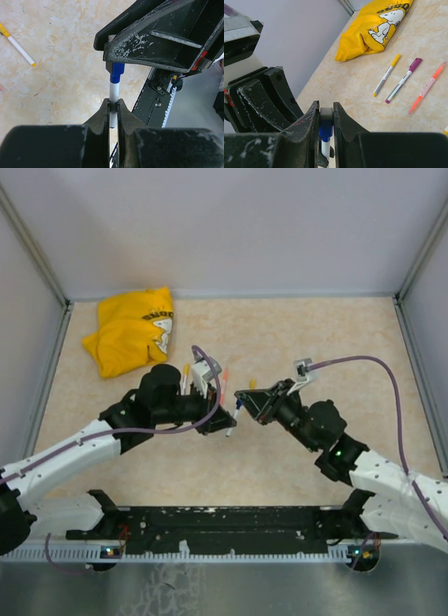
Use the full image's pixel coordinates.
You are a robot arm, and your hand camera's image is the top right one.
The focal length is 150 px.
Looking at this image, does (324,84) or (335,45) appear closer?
(324,84)

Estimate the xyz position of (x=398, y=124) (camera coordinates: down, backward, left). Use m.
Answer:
(0.091, -0.343, -0.139)

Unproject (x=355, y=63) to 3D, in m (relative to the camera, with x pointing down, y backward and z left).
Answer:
(-0.077, -0.572, -0.073)

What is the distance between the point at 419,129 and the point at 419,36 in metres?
0.27

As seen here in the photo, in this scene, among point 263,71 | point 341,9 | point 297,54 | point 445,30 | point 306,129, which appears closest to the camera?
point 306,129

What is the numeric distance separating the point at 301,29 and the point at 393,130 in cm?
62.3

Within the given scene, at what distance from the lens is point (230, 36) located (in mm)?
125

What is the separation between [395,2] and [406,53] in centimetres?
22.9

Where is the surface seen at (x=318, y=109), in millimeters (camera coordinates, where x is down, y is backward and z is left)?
(22, -128, 15)

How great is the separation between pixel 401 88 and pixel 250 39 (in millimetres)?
350

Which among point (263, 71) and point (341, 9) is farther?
point (341, 9)

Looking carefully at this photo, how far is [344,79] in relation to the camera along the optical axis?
22.27 inches

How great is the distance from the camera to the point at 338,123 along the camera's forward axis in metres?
0.10

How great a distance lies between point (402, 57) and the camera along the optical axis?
17.29 inches

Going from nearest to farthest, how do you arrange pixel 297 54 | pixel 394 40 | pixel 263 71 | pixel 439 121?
pixel 263 71
pixel 439 121
pixel 394 40
pixel 297 54

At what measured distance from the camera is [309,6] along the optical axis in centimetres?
75.2

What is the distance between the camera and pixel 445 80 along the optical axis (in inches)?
12.89

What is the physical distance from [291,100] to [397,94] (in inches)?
11.43

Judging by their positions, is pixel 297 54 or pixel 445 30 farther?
pixel 297 54

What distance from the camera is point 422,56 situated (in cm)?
39.7

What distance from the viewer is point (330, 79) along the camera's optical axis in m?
0.63

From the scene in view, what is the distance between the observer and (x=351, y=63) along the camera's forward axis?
1.946ft

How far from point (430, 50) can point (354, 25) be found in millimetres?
331
